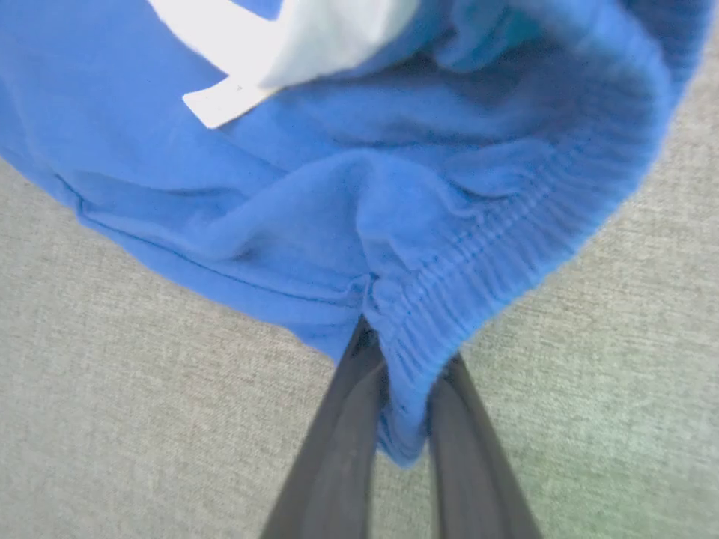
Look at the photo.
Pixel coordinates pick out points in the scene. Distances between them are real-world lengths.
[INFO] Euclidean the spot at x=282, y=297–the spot at x=687, y=296: 0.112 metres
[INFO] Euclidean the spot at x=124, y=184–the spot at x=181, y=27: 0.062 metres
[INFO] Euclidean the spot at x=692, y=358–the spot at x=8, y=208: 0.272 metres
[INFO] the spot at x=181, y=27 observed depth: 0.138 metres
[INFO] depth of the spot at x=124, y=184: 0.133 metres
[INFO] more remote of the spot at x=692, y=358 and the spot at x=8, y=208: The spot at x=8, y=208
[INFO] lens-to-spot at x=282, y=297 distance: 0.115 metres
